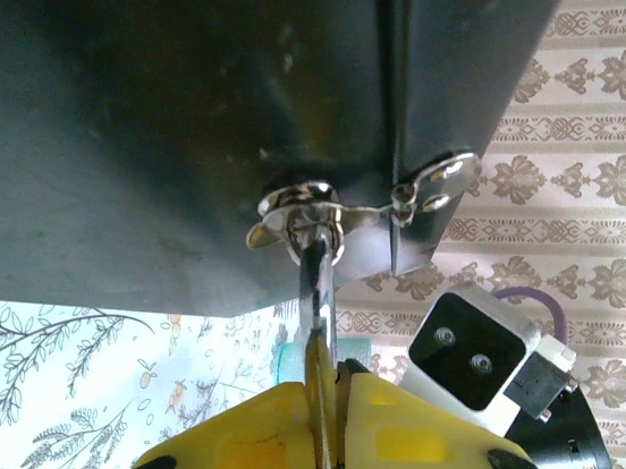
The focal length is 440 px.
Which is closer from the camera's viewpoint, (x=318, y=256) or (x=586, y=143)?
(x=318, y=256)

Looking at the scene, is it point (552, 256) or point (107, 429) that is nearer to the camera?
point (107, 429)

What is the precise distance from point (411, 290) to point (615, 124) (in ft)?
1.173

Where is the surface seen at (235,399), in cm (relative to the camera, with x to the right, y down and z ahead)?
(-6.2, 13.2, 35.2)

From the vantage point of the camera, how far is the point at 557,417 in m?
0.236

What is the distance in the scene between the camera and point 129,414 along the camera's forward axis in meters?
0.212

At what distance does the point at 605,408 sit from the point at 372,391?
690 millimetres

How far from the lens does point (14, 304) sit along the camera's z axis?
0.147m

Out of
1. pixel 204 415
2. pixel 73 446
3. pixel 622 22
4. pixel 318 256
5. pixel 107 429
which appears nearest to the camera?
pixel 318 256

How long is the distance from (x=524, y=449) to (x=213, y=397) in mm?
201

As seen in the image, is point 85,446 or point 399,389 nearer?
point 399,389

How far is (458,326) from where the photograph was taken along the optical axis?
0.185 m

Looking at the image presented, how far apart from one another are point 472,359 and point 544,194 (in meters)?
0.505

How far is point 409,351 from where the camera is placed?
0.201 m

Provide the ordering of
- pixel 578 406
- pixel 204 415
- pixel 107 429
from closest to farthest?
1. pixel 107 429
2. pixel 578 406
3. pixel 204 415

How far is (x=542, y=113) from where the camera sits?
1.976ft

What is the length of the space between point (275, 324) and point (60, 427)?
30.7 cm

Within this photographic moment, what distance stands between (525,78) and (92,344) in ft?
2.068

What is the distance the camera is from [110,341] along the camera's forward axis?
0.197 meters

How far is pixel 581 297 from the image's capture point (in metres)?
0.602

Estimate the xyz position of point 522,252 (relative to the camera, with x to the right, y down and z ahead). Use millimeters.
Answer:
(295, 25, 614)

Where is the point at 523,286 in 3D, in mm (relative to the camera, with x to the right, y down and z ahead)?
(298, 73, 615)

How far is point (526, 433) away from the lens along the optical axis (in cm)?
23.9
